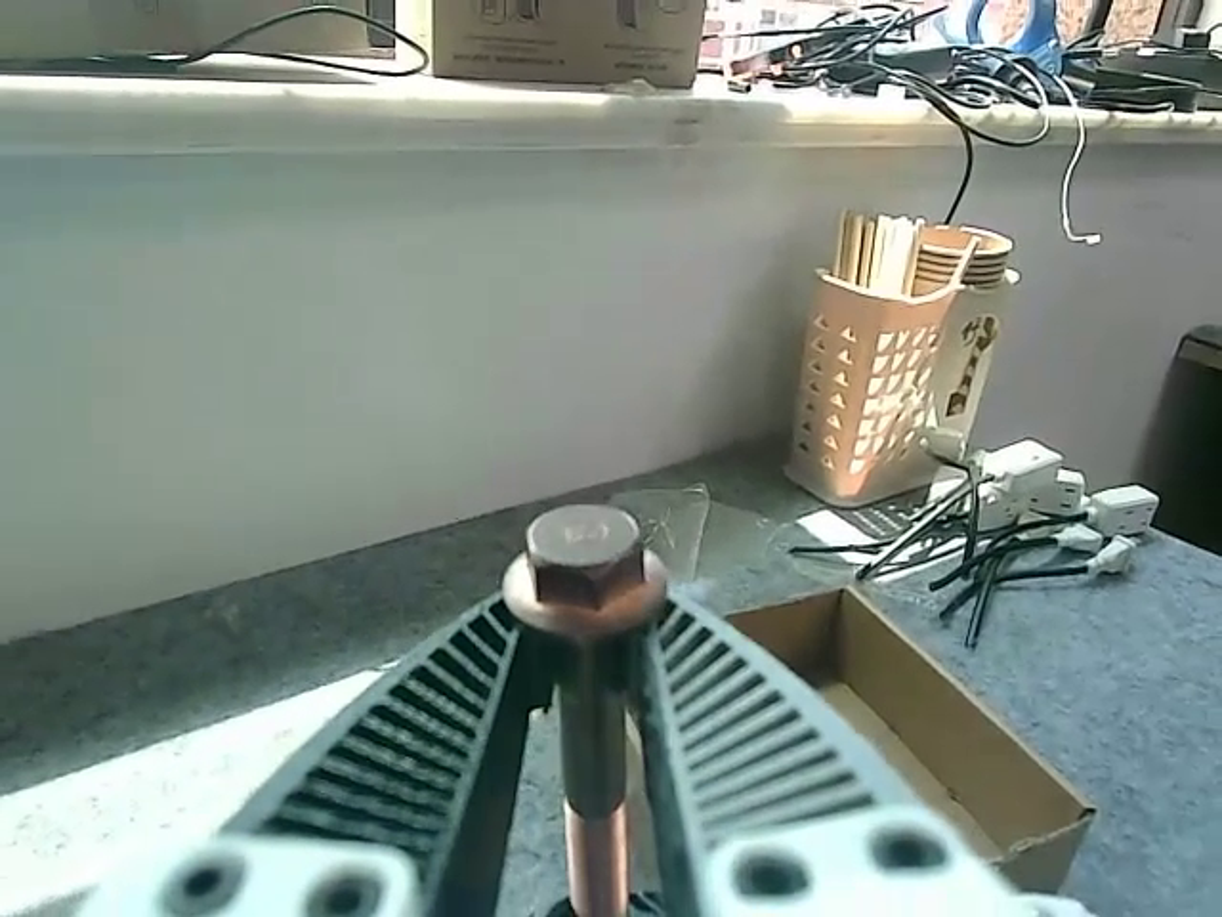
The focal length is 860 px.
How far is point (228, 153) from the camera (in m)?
0.430
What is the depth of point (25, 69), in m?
0.379
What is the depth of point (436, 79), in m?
0.512
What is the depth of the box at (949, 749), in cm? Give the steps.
True size ≈ 16.0 cm
Edge pixels: (792, 604), (1070, 860)
Size in the image = √((1070 - 792)² + (860 - 604)²) = 378 px
Depth = focal length · true size / size in the image = 860 · 16.0 / 378 = 36.4 cm
